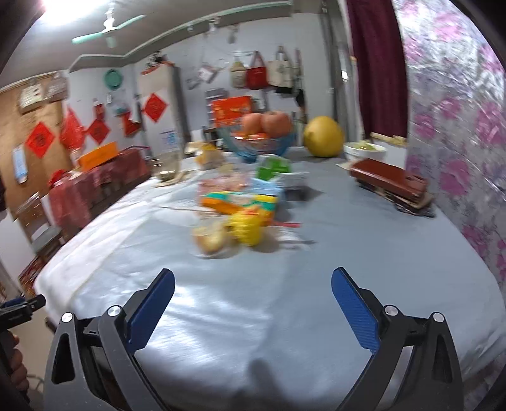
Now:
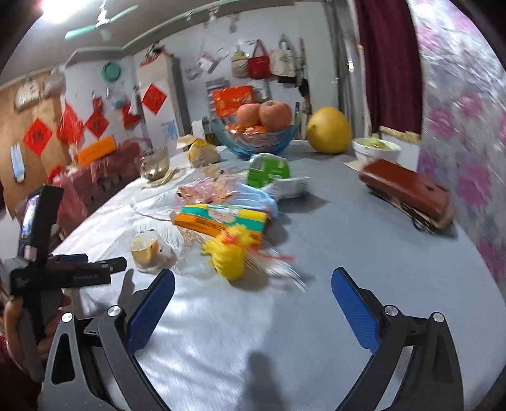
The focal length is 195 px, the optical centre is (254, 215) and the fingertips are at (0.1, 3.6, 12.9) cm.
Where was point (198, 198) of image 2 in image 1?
[218, 188]
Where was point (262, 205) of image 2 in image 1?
[272, 192]
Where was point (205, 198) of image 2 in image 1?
[224, 188]
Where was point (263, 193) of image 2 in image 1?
[272, 184]
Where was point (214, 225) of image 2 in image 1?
[234, 206]
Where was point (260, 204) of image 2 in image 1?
[271, 191]
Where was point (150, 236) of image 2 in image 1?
[172, 222]
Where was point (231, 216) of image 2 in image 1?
[247, 199]
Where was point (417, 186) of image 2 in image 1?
[399, 177]
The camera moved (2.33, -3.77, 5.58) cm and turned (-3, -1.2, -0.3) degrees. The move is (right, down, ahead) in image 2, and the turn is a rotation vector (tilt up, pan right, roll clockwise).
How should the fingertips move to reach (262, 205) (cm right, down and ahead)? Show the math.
Same point in image 1: (272, 192)
Lens distortion: small
Without the rotation = (272, 192) rotated by (3, 1.2, 0.3) degrees = (276, 182)
Shift in y = 182 − 205 = -23 px
Pixels from centre = 182 − 215 = -33 px
Depth = (focal length × move down − pixels from centre × move ahead) / shift = (195 × (-3.77) − (-33) × 5.58) / (-23) = (-735.15 − (-184.14)) / (-23) = -551.01 / (-23) = 24.0 cm
Right of the camera = (x − centre x) × depth / focal length = (262 − 254) × 24.0 / 195 = 1.0 cm
Down from the camera = (y − centre y) × depth / focal length = (205 − 215) × 24.0 / 195 = -1.2 cm
Offset = (right, down, depth) − fingertips = (1.0, -1.2, 24.0) − (0.1, 3.6, 12.9) = (0.9, -4.8, 11.1) cm
Between the fingers? no
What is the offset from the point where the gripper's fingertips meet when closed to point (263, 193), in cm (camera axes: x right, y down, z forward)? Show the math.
Same point in image 1: (272, 184)
Lens distortion: small
Without the rotation = (272, 184) rotated by (3, 1.2, 0.3) degrees = (277, 173)
Shift in y = 173 − 193 = -20 px
Pixels from centre = 173 − 215 = -42 px
Depth = (focal length × move down − pixels from centre × move ahead) / shift = (195 × (-3.77) − (-42) × 5.58) / (-20) = (-735.15 − (-234.36)) / (-20) = -500.79 / (-20) = 25.0 cm
Right of the camera = (x − centre x) × depth / focal length = (263 − 254) × 25.0 / 195 = 1.2 cm
Down from the camera = (y − centre y) × depth / focal length = (193 − 215) × 25.0 / 195 = -2.8 cm
Offset = (right, down, depth) − fingertips = (1.2, -2.8, 25.0) − (0.1, 3.6, 12.9) = (1.1, -6.4, 12.1) cm
Between the fingers? no
